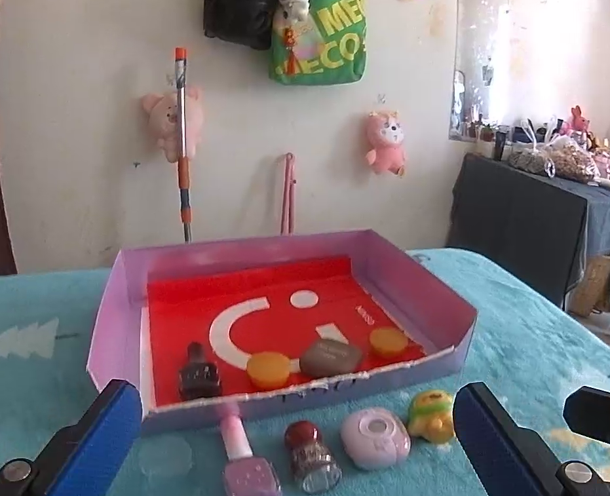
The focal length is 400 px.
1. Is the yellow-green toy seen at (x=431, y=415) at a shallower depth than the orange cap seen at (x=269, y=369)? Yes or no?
yes
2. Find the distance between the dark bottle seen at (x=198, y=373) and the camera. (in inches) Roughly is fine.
12 in
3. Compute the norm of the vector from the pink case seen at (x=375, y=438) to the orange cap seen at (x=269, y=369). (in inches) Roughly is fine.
4 in
